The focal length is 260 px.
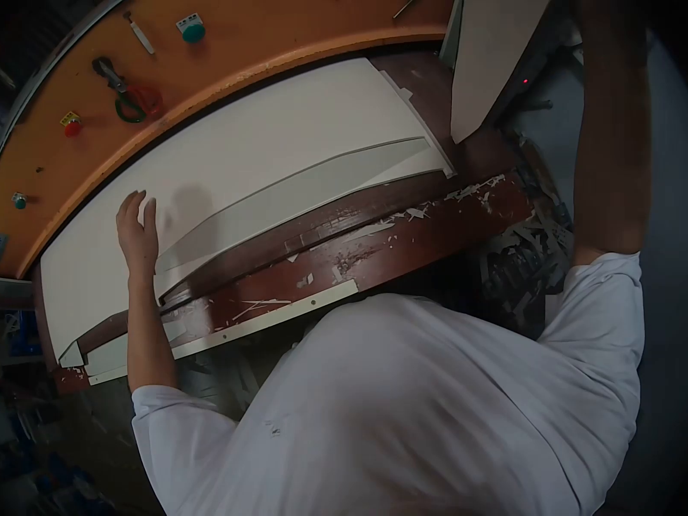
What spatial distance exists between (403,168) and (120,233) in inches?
19.56

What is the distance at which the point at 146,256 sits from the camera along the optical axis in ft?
1.08

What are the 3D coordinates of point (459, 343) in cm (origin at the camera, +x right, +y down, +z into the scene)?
(12.1, 8.7, 24.6)

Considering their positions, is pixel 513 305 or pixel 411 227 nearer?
pixel 411 227

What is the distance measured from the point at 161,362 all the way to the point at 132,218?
0.24m

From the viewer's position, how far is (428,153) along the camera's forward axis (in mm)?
445

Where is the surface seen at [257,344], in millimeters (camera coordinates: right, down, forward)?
(-471, 475, 1345)

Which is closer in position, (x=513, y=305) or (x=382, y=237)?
(x=382, y=237)

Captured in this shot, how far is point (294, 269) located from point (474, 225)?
349 millimetres

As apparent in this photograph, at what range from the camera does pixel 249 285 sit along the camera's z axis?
0.46 metres

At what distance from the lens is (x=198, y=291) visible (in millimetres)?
437

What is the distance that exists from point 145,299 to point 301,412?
0.29 m

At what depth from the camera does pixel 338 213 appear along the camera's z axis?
1.443ft

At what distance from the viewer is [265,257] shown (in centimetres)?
43.8

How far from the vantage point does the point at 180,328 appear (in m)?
0.45

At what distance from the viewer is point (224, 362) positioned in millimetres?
1366

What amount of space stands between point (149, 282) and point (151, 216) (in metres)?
0.11

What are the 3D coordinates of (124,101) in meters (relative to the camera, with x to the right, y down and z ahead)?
(-0.415, -0.316, 0.307)

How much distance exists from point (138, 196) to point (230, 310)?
273 mm

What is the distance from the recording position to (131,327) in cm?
28.4
